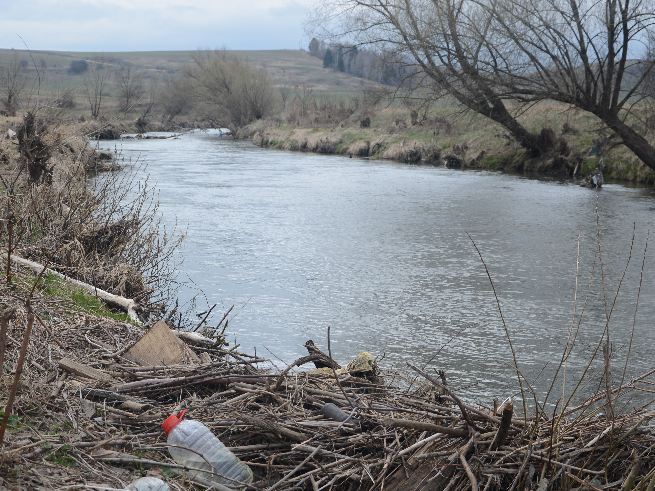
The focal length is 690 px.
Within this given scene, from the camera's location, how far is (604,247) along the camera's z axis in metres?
12.5

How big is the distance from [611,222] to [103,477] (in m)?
14.2

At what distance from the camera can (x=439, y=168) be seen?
1118 inches

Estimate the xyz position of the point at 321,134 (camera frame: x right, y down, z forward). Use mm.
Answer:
(-353, -6200, 39057)

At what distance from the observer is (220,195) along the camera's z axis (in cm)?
1826

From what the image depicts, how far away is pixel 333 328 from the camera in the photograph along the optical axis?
802cm

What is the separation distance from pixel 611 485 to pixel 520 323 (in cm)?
540

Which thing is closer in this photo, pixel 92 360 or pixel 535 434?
pixel 535 434

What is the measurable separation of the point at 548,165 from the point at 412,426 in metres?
24.2

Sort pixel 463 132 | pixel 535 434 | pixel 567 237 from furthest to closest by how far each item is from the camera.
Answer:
pixel 463 132 → pixel 567 237 → pixel 535 434

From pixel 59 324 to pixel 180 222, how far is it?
8693 mm

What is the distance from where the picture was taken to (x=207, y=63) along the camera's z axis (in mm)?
56875

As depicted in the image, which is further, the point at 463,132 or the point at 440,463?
the point at 463,132

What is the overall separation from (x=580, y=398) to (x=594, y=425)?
2.70 m

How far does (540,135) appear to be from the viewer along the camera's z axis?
26.7 m

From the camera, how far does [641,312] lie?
9.04 metres

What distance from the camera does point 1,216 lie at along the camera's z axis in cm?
830

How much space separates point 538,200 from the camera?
746 inches

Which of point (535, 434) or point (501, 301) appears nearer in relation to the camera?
point (535, 434)

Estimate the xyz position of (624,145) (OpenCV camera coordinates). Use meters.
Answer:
(10.39, -3.48, 24.51)

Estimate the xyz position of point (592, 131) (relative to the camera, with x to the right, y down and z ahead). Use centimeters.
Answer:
(987, -423, 2606)

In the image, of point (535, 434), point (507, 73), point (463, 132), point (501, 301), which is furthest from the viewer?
point (463, 132)

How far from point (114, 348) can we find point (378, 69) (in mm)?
22426
